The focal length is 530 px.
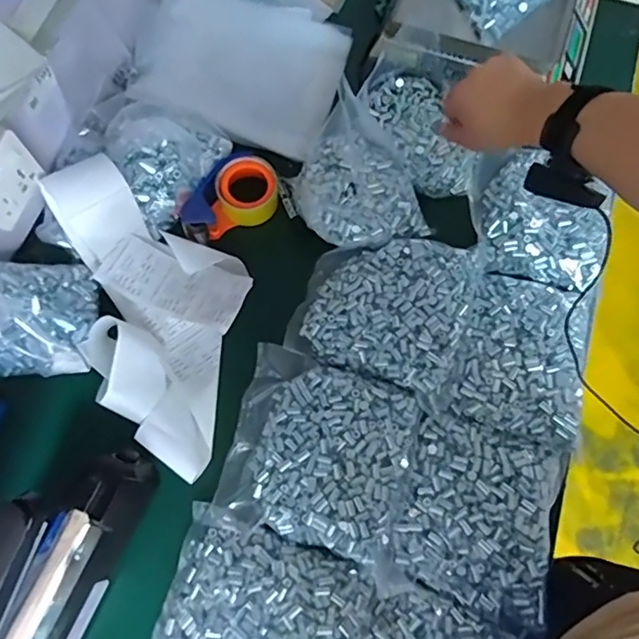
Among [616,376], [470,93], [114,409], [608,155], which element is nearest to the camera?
[608,155]

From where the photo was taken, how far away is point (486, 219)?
723 millimetres

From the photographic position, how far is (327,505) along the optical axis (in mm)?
578

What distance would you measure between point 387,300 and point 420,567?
0.305 metres

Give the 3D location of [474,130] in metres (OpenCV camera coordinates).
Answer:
(0.161, -0.195, 0.549)

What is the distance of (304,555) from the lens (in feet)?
1.911

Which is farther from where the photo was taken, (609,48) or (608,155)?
(609,48)

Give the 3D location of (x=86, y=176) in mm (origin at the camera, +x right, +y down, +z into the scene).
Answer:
(-281, -173, 640)

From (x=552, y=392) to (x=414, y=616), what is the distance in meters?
0.290

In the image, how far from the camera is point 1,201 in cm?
59.0

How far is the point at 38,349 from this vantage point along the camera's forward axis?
1.985 ft

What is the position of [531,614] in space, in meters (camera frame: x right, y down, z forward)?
(0.218, 0.303, 0.544)

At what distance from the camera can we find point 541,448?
2.014 ft

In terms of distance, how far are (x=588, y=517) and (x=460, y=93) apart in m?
1.159

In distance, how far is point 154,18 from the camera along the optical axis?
786mm

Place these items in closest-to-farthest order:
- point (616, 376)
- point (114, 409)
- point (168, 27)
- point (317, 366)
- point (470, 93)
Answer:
point (470, 93), point (114, 409), point (317, 366), point (168, 27), point (616, 376)

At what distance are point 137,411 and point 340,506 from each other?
25.3 centimetres

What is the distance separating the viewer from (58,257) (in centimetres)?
70.3

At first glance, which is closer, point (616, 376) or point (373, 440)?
point (373, 440)

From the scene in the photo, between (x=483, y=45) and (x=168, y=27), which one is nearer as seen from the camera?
(x=483, y=45)

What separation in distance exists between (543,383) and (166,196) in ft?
1.724

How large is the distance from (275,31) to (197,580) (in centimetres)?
77.7

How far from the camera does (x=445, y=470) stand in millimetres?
607
